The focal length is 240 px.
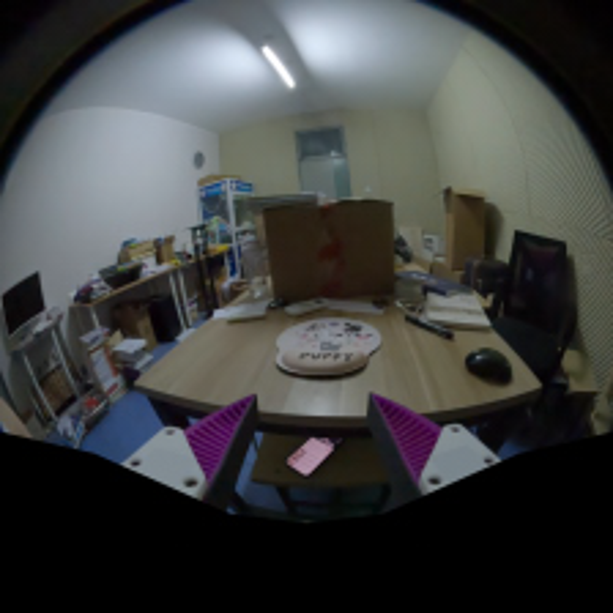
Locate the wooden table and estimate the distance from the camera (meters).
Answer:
(275, 370), 0.434 meters

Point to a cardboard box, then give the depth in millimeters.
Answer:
(329, 247), 746 millimeters

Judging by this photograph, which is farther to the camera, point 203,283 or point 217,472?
point 203,283

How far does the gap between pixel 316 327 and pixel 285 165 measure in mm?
4103

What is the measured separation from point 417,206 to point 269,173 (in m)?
2.680

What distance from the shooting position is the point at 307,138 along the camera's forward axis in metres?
3.497

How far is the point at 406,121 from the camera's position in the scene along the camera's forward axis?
115.90 inches

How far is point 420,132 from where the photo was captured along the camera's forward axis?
2.956m

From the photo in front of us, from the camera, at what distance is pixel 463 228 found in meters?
1.832

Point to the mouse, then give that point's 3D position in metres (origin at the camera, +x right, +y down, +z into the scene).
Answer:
(488,362), at (0.316, 0.099, 0.317)

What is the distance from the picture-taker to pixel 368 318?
0.619m

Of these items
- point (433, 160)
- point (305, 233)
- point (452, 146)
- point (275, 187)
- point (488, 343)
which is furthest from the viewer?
point (275, 187)

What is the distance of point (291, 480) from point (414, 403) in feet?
1.313

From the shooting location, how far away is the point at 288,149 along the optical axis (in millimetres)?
3645

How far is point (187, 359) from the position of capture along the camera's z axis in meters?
0.491

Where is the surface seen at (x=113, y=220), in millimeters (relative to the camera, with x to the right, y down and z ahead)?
(-2158, -955, 1853)

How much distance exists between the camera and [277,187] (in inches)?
155.19

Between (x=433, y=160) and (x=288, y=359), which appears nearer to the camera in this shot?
(x=288, y=359)

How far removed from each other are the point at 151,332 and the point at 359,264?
215.5 centimetres

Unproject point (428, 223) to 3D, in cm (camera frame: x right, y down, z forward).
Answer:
(205.5, -140.4, 351.1)
